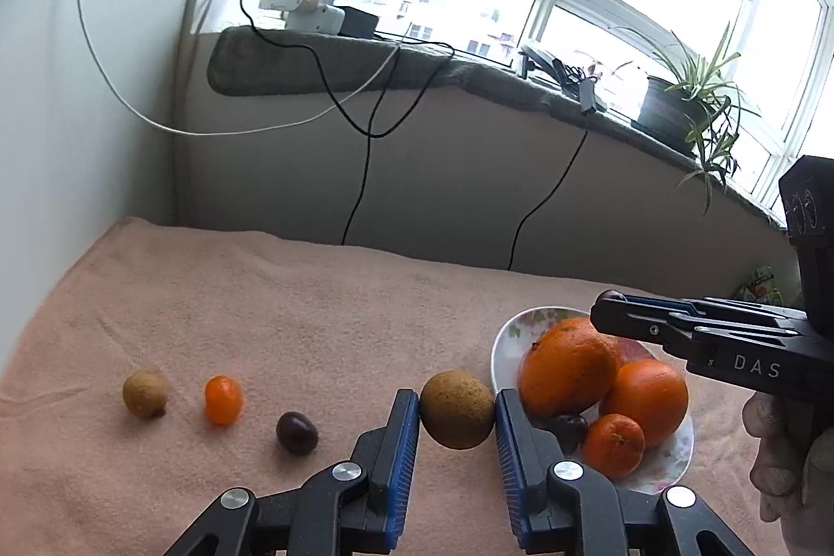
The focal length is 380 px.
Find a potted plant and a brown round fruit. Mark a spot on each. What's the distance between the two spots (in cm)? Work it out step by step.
Potted plant: pixel (696, 111), depth: about 45.7 cm
Brown round fruit: pixel (456, 400), depth: about 11.5 cm
Offset in the image plane: about 51.4 cm
Depth offset = 45.7 - 11.5 = 34.2 cm
Distance = sqrt(offset in the image plane^2 + depth offset^2) = sqrt(51.4^2 + 34.2^2) = 61.7 cm
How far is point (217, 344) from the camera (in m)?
0.22
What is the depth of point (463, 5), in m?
0.92
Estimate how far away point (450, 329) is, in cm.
30.6
